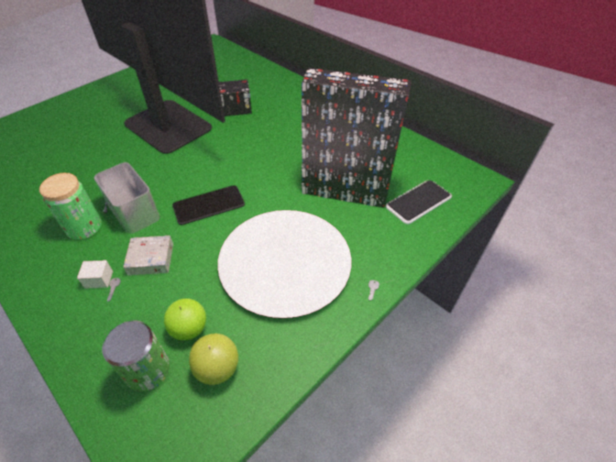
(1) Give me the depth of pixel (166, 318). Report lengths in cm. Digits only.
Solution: 68.6
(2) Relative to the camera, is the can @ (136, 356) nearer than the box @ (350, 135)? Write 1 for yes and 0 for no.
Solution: 1
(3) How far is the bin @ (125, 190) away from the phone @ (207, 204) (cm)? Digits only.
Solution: 20.6
